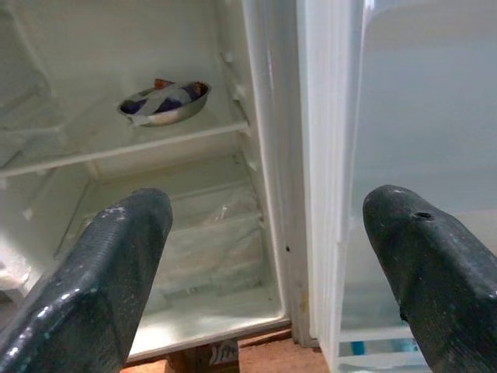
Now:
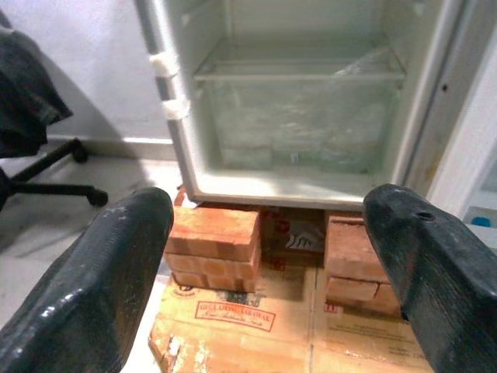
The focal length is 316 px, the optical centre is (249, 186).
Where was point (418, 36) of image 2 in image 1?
[259, 189]
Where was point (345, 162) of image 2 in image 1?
[238, 282]
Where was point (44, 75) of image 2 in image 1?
out of view
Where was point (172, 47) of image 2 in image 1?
[14, 256]
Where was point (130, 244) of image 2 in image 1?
on the gripper
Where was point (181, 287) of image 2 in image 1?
out of view
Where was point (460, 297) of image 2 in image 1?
on the gripper
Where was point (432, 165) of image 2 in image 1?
[304, 298]
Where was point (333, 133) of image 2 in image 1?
[217, 264]
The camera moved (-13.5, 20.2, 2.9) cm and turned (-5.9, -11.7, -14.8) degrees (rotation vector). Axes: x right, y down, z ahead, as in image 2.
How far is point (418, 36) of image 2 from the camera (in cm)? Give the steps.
Match in image 1: (259, 189)
Lens distortion: small
Without the rotation = (259, 189) rotated by (5.9, 11.7, 14.8) degrees = (328, 167)
Parallax in y = 167 - 36 = 131 px
Pixels from centre = 167 - 186 = -19 px
Depth = (focal length * move down - pixels from centre * move ahead) / parallax = (316 * 20.2 - (-19) * 2.9) / 131 = (6383.2 - (-55.1)) / 131 = 6438.3 / 131 = 49.1 cm
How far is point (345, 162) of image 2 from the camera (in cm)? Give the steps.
Match in image 1: (238, 282)
Lens distortion: small
Without the rotation = (238, 282) rotated by (5.9, 11.7, 14.8) degrees = (282, 251)
Parallax in y = 251 - 162 = 89 px
Pixels from centre = 251 - 186 = 65 px
Depth = (focal length * move down - pixels from centre * move ahead) / parallax = (316 * 20.2 - 65 * 2.9) / 89 = (6383.2 - 188.5) / 89 = 6194.7 / 89 = 69.6 cm
